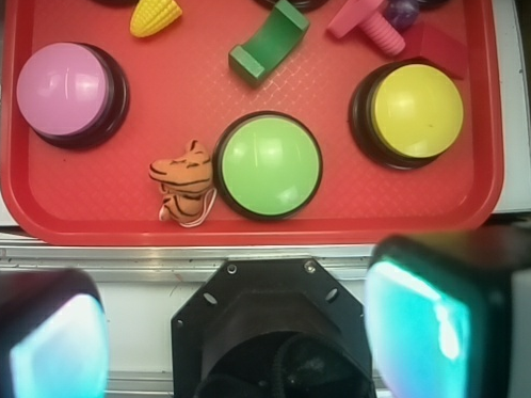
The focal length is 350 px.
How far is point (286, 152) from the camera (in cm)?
24.9
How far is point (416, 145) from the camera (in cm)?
25.7
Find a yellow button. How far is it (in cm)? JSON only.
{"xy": [415, 111], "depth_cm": 25.6}
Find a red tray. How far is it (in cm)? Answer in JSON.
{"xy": [109, 208], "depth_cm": 27.8}
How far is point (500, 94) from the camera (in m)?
0.280
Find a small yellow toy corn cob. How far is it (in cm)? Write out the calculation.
Position in the image: (155, 11)
Endpoints: (139, 0), (163, 29)
Size in the image = √((163 - 139)² + (29 - 0)²) = 38 px
True size ≈ 2.7 cm
Depth = focal length · true size / size in the image = 350 · 2.7 / 38 = 24.9 cm
